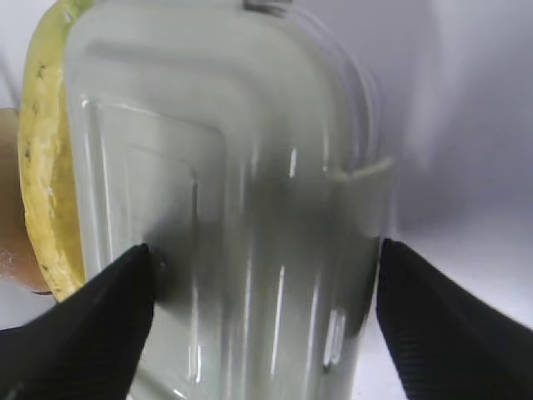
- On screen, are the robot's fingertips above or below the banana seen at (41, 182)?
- below
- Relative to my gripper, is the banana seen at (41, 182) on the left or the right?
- left
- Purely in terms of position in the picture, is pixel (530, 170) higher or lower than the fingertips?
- higher
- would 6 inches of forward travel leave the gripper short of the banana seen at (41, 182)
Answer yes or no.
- no
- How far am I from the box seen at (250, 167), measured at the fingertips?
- ~1.6 inches
